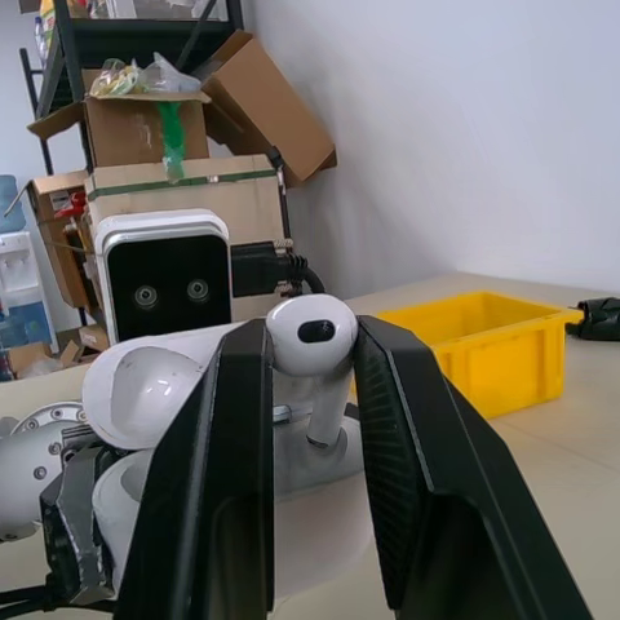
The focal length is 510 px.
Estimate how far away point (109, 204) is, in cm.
100.9
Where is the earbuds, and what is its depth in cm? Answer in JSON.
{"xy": [310, 337], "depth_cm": 9.2}
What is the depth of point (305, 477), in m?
0.100
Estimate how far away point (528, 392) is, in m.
0.426
